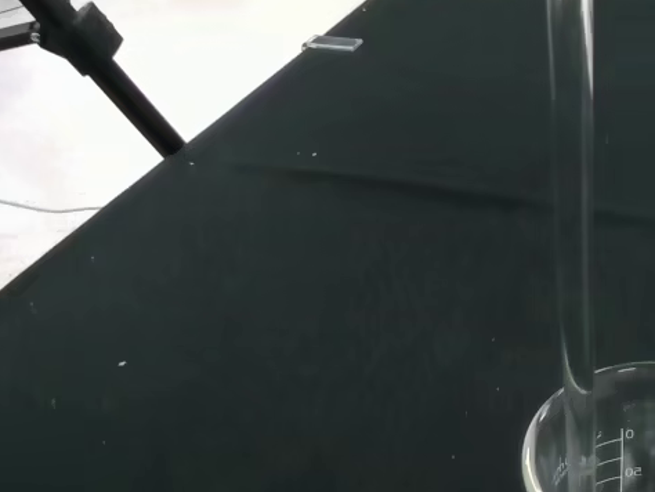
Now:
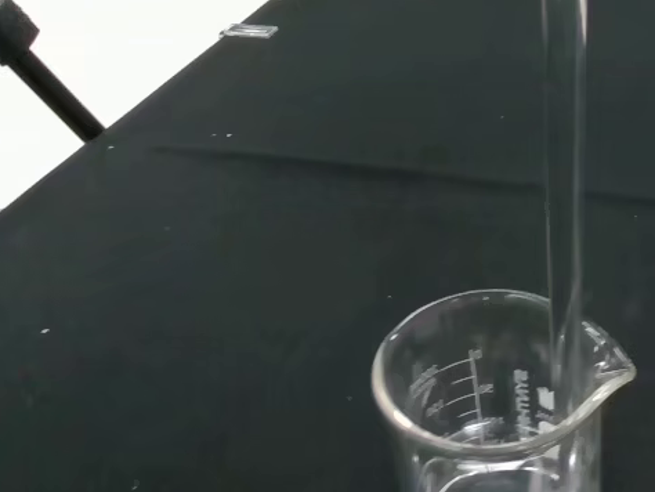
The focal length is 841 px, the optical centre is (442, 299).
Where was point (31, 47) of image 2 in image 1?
[113, 57]
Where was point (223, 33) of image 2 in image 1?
[305, 45]
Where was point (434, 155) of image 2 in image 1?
[534, 182]
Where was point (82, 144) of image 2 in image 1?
[161, 159]
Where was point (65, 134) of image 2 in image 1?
[146, 148]
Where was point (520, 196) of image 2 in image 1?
[631, 231]
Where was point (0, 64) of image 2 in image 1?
[81, 74]
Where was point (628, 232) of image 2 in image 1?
out of view
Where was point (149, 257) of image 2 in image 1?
[234, 285]
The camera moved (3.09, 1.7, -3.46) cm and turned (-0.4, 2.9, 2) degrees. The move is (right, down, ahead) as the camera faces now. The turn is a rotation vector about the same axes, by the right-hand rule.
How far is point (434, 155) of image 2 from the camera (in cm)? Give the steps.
In image 1: (534, 182)
Lens distortion: small
Corrected for the turn = (534, 182) rotated by (0.4, -2.9, -2) degrees = (487, 174)
Shift in x = 487 - 434 = 53 px
Pixels from centre = 487 - 442 = 45 px
Depth = (focal length × move right - pixels from centre × move ahead) / shift = (841 × 3.09 - 45 × (-3.46)) / 53 = (2598.69 - (-155.7)) / 53 = 2754.39 / 53 = 52.0 cm
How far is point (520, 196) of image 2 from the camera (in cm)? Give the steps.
In image 1: (631, 231)
Lens distortion: small
Corrected for the turn = (631, 231) rotated by (0.4, -2.9, -2) degrees = (584, 220)
Shift in x = 584 - 520 = 64 px
Pixels from centre = 584 - 442 = 142 px
Depth = (focal length × move right - pixels from centre × move ahead) / shift = (841 × 3.09 - 142 × (-3.46)) / 64 = (2598.69 - (-491.32)) / 64 = 3090.01 / 64 = 48.3 cm
